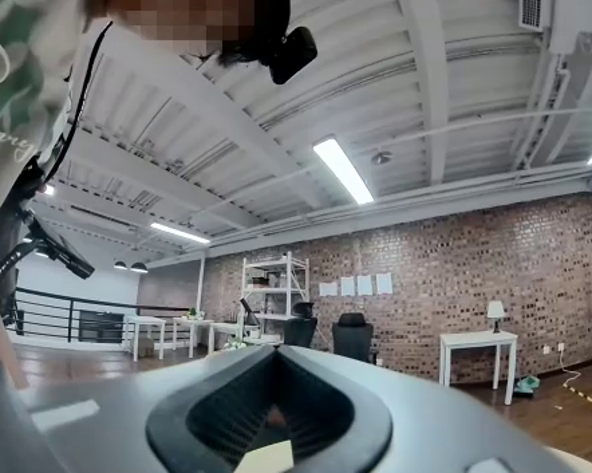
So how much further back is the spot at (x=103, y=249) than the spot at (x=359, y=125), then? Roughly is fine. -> 7 feet.
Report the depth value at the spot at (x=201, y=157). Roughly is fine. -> 8 feet.
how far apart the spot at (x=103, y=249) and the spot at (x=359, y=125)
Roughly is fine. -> 21 feet.
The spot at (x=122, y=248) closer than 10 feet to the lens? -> No.
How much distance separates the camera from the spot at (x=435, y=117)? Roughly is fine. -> 5 feet.
